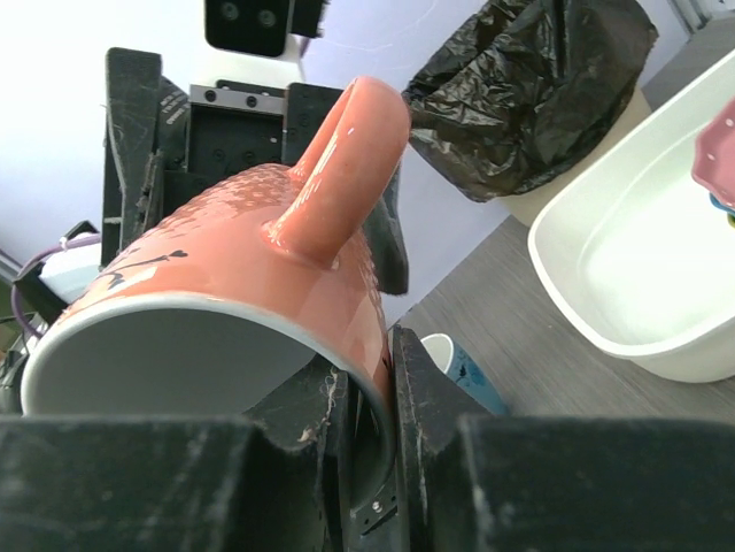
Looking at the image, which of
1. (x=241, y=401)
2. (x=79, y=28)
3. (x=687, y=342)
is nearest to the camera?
(x=241, y=401)

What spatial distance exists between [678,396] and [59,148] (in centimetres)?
81.1

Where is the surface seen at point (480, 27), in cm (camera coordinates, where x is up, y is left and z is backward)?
(34.0, -15.5, -67.0)

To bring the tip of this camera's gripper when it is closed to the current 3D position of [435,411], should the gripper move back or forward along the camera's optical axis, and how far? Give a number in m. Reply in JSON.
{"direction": "back", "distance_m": 0.068}

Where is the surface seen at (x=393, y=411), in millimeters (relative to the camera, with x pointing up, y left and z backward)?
(-30, -6, -109)

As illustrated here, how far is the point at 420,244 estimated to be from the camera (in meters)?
0.850

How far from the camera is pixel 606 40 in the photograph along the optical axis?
0.487 m

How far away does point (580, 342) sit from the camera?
486 millimetres

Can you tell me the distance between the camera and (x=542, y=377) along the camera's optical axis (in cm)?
49.3

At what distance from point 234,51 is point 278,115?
0.042 metres

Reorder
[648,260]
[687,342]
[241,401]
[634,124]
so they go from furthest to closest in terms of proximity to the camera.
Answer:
[634,124] → [648,260] → [687,342] → [241,401]

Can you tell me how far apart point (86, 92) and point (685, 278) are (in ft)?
2.527

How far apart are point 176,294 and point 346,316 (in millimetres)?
34

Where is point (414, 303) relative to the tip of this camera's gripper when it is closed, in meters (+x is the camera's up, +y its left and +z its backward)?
(-0.030, -0.081, -0.730)

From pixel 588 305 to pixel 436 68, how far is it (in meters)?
0.396

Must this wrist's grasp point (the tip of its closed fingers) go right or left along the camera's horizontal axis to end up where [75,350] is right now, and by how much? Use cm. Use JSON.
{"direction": "left", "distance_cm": 6.7}

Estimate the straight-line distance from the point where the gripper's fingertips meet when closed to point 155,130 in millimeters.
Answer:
140

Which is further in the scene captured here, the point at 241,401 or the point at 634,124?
the point at 634,124

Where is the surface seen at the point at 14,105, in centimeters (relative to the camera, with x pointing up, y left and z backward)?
(23.4, 48.4, -69.3)

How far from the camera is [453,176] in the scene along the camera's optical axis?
0.615 meters

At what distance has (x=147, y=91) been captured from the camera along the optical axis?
221mm

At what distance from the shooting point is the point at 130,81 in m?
0.219

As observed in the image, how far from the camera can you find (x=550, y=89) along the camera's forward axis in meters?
0.484

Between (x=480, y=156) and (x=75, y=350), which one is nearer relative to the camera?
(x=75, y=350)

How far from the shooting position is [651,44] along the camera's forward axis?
519mm

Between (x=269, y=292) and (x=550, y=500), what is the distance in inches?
2.90

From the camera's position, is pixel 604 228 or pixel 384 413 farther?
pixel 604 228
